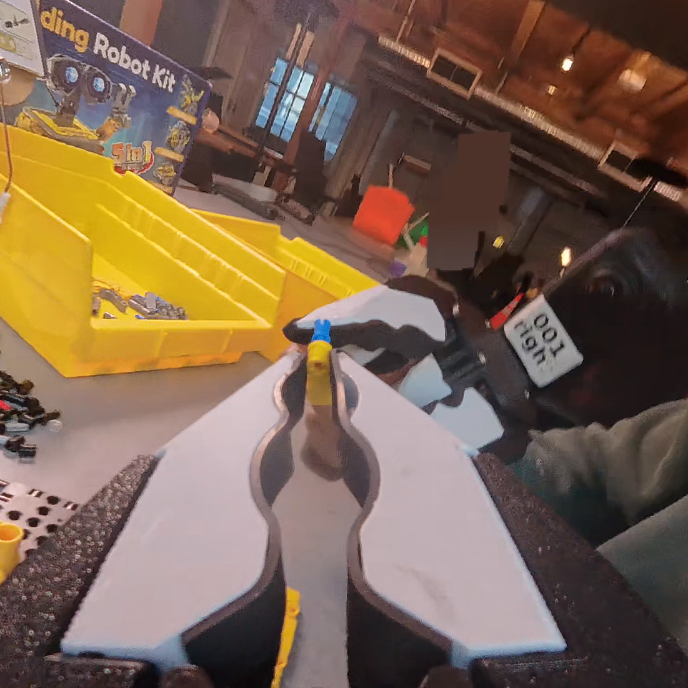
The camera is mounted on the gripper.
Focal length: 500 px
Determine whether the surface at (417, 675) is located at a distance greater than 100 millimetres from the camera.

No.

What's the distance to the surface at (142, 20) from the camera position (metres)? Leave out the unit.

3.897

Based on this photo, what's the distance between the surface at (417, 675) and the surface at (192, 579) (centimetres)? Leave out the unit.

3.4

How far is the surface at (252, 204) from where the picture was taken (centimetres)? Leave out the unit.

109.1

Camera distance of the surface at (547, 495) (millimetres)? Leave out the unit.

389

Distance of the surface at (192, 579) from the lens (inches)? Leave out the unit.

2.6

